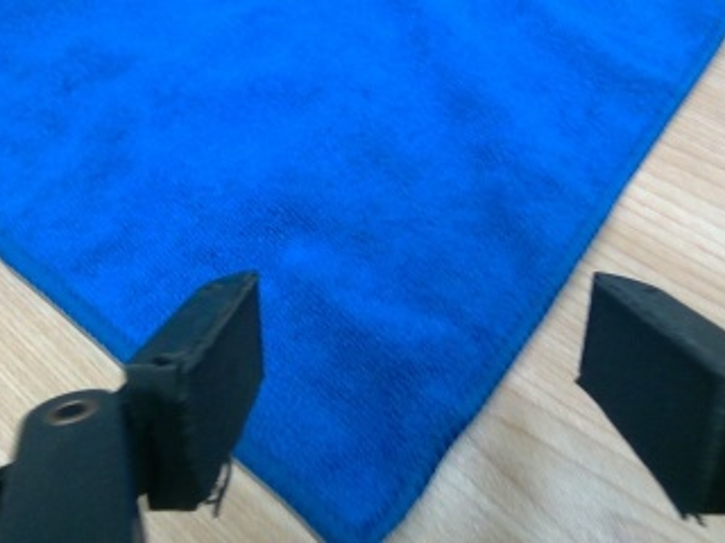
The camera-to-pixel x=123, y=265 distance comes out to 14.6 centimetres.
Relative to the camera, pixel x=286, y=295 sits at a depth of 14.2 centimetres.
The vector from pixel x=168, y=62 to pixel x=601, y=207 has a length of 16.4 centimetres.
